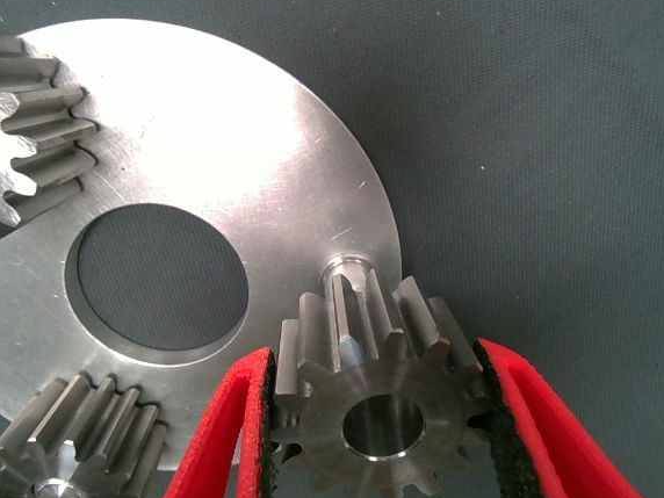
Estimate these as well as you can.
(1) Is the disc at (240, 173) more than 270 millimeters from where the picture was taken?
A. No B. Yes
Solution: A
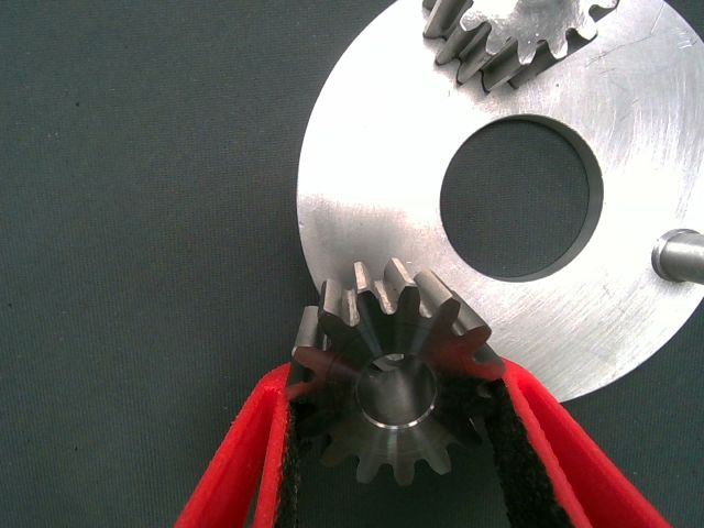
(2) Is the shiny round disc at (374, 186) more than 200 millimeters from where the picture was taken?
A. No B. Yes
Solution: A
